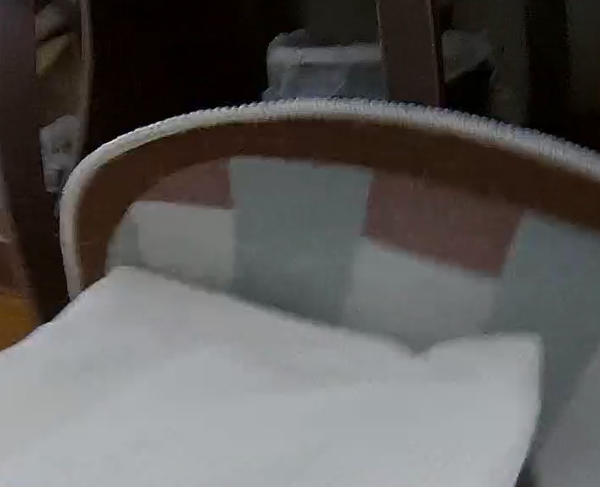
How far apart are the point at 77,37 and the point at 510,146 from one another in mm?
671

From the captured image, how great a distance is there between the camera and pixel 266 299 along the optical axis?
30.6 cm

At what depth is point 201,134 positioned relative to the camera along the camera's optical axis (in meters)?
0.28

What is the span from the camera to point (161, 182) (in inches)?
11.86

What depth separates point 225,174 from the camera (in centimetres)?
28.9

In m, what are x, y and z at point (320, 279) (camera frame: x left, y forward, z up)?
(-0.009, 0.293, -0.017)

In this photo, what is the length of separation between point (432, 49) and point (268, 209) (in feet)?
0.34

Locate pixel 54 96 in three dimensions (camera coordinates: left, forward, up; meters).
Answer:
(0.318, 0.796, 0.210)

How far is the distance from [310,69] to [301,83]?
1.6 centimetres

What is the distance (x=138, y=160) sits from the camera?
0.29 metres

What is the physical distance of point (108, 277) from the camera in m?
0.32

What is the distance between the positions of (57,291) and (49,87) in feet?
1.27

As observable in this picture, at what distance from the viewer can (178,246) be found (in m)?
0.32

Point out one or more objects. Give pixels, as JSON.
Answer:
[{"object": "folded white ribbed cloth", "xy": [216, 415]}]

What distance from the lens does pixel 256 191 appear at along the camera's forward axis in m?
0.29
